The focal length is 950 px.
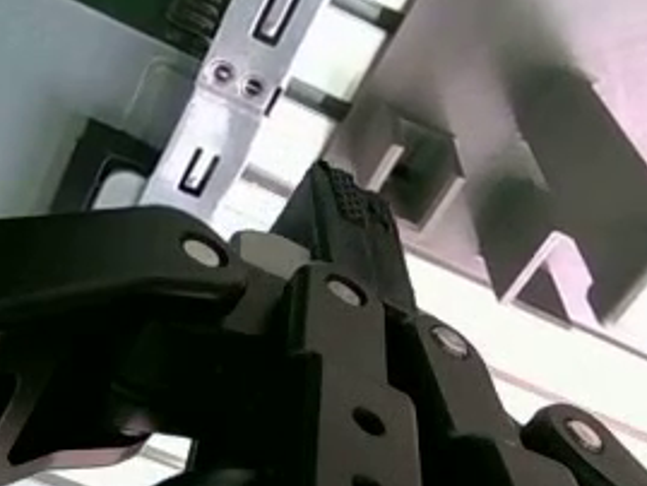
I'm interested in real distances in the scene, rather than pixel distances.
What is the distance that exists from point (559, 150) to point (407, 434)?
0.875ft

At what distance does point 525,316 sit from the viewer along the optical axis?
0.432 m

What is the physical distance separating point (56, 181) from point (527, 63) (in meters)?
0.211

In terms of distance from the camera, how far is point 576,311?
0.424 meters

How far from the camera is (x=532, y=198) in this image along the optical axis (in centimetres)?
38.4

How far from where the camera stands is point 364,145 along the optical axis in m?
0.371

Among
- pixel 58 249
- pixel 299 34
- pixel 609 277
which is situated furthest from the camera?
pixel 609 277

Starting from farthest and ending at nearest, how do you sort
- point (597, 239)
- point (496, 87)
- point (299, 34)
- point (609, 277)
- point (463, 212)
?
point (463, 212), point (496, 87), point (597, 239), point (609, 277), point (299, 34)

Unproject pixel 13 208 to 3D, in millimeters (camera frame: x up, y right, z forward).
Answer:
(8, -73, 221)

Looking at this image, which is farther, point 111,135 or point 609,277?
point 609,277

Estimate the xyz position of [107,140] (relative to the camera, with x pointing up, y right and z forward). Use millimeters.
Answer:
(22, -47, 206)

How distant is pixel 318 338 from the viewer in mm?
109

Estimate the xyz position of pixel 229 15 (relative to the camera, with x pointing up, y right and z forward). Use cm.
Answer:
(4.4, -1.8, 18.6)

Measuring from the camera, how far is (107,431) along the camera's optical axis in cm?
11.6

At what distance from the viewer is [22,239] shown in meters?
0.103

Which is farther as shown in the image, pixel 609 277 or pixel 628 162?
pixel 628 162

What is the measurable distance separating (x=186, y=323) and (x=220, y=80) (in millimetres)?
91

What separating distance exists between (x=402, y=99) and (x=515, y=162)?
0.053 metres

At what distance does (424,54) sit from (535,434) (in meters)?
0.263

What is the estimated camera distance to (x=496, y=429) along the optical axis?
113mm

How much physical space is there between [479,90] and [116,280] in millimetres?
287

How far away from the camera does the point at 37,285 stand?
9.7 cm

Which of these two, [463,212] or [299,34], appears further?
[463,212]
